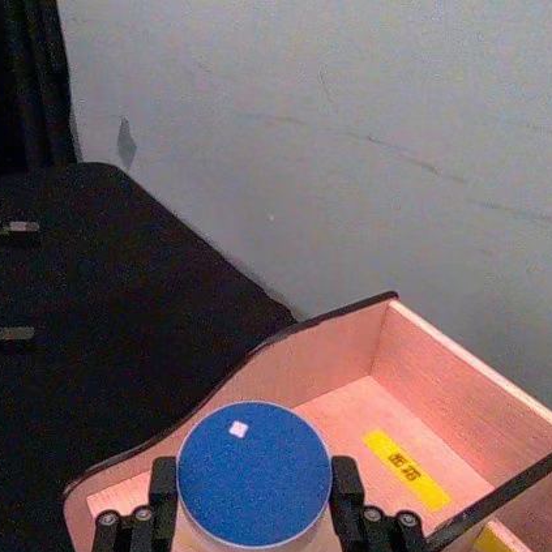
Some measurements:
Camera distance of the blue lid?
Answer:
roughly 15.2 cm
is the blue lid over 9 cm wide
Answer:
no
